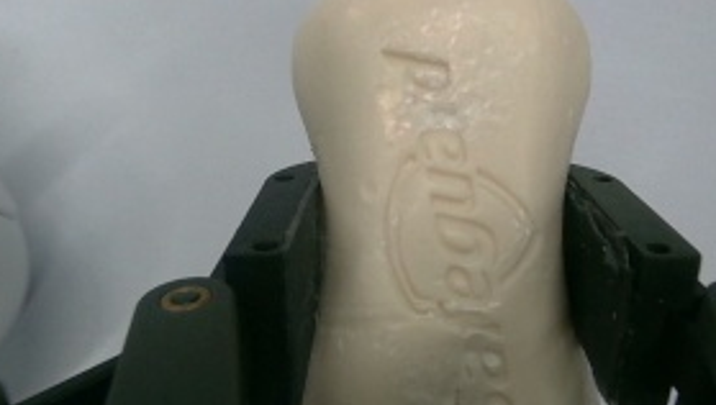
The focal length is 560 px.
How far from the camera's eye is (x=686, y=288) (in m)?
0.071

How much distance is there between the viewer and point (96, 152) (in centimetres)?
20.1

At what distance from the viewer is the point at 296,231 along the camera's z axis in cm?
8.3

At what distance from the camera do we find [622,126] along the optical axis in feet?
0.642

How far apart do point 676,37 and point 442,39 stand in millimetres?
162

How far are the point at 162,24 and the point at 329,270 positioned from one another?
0.155 m

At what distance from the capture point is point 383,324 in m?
0.086

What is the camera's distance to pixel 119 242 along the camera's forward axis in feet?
0.633

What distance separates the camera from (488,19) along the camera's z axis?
0.284 ft

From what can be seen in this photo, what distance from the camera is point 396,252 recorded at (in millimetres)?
87

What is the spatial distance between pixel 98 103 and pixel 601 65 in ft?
0.598

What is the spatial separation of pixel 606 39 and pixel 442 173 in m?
0.153

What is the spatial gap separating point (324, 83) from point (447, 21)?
22 mm

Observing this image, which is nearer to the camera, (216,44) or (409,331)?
(409,331)

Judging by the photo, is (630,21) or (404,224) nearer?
(404,224)

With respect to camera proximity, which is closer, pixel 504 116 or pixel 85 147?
pixel 504 116

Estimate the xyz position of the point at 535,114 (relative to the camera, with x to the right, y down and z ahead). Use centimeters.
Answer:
(2.8, -1.4, 8.7)

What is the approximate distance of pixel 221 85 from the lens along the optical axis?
0.672 ft

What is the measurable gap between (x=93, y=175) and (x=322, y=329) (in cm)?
14.0

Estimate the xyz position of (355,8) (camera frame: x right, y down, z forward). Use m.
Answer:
(0.000, -0.031, 0.090)

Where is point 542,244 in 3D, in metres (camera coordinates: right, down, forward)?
(0.030, 0.007, 0.089)
